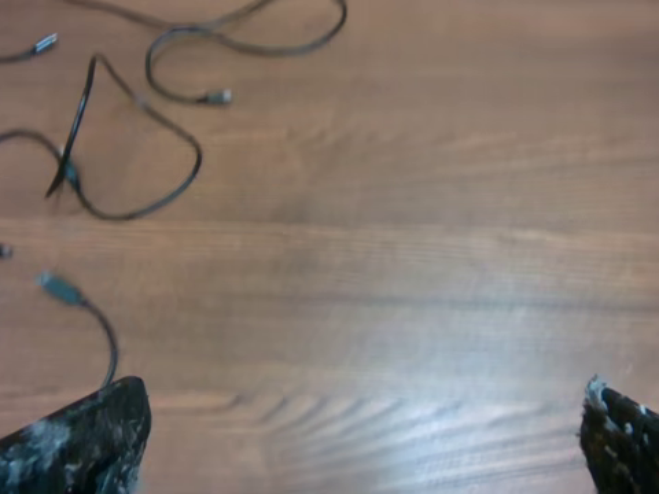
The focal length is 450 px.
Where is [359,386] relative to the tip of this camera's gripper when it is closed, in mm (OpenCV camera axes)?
(17, 81, 272)

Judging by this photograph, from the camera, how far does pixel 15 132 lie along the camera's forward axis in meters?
0.531

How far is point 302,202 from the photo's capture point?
45.5cm

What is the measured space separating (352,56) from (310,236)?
10.07 inches

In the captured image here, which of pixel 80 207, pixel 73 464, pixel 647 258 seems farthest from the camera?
pixel 80 207

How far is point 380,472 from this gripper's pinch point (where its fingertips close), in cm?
27.9

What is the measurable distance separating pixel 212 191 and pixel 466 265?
26.5 cm

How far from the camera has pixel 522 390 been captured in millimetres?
352

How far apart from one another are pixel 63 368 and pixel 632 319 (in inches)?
19.46

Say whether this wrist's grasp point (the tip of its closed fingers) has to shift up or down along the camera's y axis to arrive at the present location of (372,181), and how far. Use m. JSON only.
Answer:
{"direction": "up", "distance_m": 0.101}

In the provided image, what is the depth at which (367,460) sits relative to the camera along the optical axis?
340mm

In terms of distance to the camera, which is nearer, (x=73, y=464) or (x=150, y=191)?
(x=73, y=464)

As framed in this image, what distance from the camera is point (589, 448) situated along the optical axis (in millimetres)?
88

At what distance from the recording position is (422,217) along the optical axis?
1.428 feet

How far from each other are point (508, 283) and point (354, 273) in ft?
0.465

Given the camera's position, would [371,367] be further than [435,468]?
Yes

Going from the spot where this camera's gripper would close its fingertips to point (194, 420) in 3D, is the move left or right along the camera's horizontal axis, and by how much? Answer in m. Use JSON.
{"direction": "left", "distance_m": 0.115}

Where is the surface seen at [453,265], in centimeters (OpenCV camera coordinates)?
(11.7, 1.7, 40.9)

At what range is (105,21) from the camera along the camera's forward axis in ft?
2.013

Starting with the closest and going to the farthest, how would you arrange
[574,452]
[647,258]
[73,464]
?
[73,464], [574,452], [647,258]

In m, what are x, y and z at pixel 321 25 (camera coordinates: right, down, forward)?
(-0.009, -0.288, 0.580)

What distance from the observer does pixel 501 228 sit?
1.385ft

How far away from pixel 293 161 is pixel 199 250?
0.438 ft

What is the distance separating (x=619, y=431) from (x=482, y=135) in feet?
1.464

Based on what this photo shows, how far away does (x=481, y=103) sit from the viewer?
1.638 ft

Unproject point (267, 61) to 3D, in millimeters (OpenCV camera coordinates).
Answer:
(-75, -229, 557)

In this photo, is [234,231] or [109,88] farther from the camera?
[109,88]
